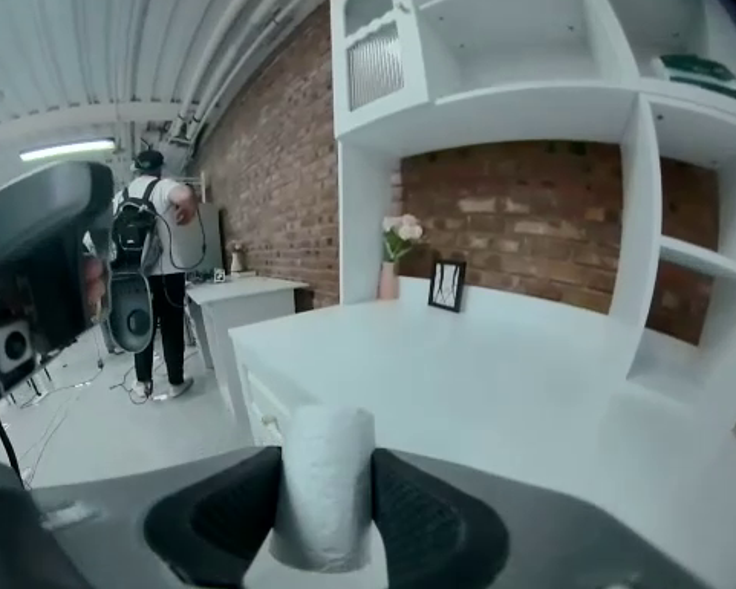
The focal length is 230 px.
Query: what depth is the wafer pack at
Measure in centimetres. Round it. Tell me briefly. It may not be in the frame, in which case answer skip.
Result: skip
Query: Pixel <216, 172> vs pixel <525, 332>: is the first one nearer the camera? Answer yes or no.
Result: no
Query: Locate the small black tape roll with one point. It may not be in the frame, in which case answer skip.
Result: skip
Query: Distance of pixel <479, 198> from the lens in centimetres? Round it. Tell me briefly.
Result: It's 74 cm away.
